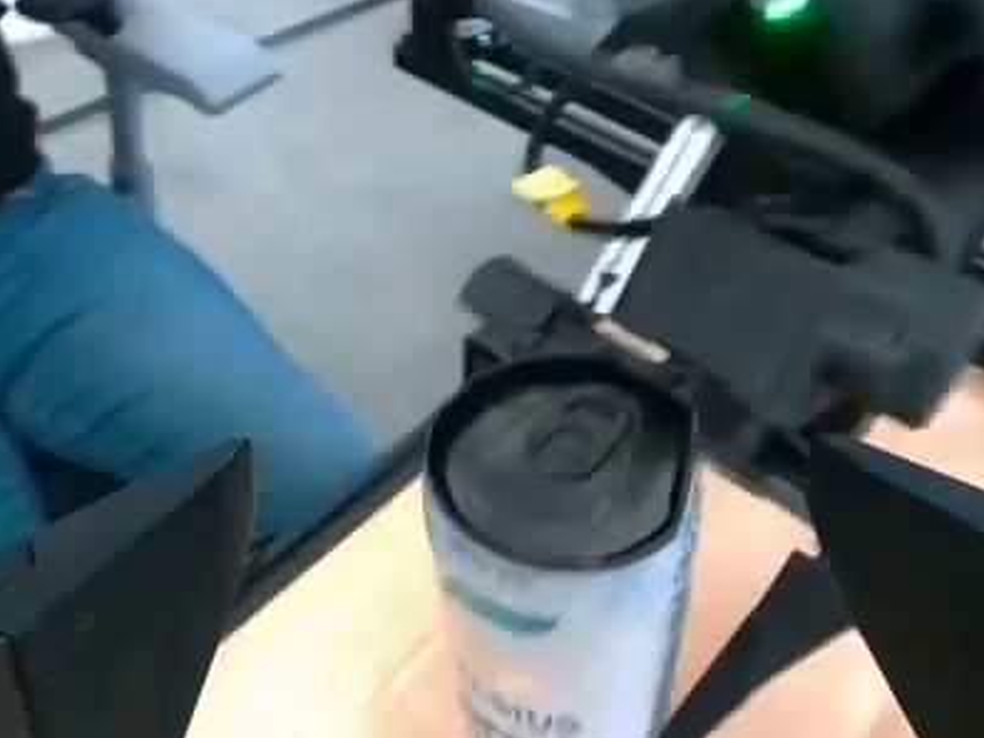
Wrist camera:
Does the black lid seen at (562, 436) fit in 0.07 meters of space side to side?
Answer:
yes
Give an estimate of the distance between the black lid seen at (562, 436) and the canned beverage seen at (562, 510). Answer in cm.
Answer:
about 1.6 centimeters
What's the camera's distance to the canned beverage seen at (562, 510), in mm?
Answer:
about 142 millimeters
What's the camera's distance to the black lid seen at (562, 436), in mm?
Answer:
about 153 millimeters
